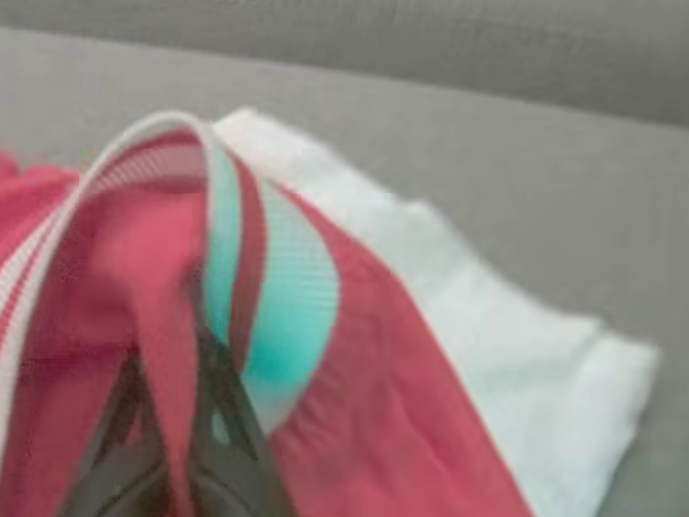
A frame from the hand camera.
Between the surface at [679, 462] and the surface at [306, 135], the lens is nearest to the surface at [679, 462].
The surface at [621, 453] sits seventeen centimetres from the camera.
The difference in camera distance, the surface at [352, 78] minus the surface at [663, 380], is ten centimetres.
